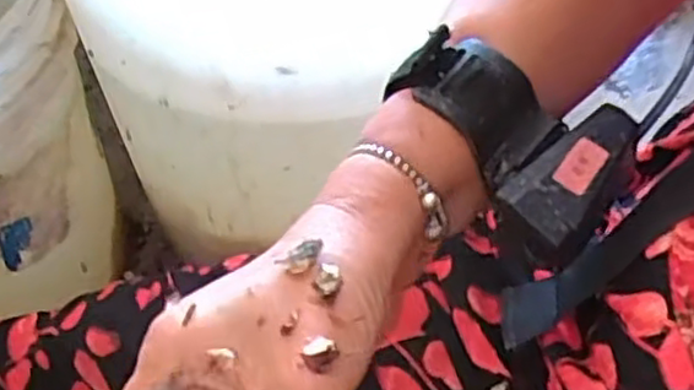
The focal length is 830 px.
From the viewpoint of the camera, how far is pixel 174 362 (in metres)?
0.276

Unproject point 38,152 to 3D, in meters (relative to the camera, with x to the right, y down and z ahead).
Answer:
(-0.253, -0.035, 0.672)

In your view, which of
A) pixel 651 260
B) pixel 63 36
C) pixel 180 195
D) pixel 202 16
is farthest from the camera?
pixel 180 195

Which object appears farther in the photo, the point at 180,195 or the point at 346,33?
the point at 180,195

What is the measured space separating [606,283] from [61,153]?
51.5cm

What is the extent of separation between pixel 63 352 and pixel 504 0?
390mm

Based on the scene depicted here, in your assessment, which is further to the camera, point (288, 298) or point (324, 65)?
point (324, 65)

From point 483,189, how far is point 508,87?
4.0 centimetres

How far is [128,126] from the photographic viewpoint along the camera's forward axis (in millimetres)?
709

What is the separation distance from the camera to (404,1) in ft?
1.719

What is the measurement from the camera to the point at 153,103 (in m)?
0.637

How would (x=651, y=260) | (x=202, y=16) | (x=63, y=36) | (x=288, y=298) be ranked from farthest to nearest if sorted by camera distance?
(x=63, y=36) > (x=202, y=16) > (x=651, y=260) > (x=288, y=298)

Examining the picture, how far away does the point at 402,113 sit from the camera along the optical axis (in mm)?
316

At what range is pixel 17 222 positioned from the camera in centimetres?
69.6

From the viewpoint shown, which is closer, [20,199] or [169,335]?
[169,335]

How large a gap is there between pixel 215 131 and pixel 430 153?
351 mm

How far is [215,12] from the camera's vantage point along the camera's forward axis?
20.19 inches

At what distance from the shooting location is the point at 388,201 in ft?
0.977

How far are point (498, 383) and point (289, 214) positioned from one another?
33.5cm

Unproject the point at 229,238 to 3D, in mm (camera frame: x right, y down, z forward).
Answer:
(-106, 39, 752)

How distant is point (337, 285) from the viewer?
27.4cm

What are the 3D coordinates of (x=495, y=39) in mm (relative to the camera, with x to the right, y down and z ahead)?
(57, -60, 321)
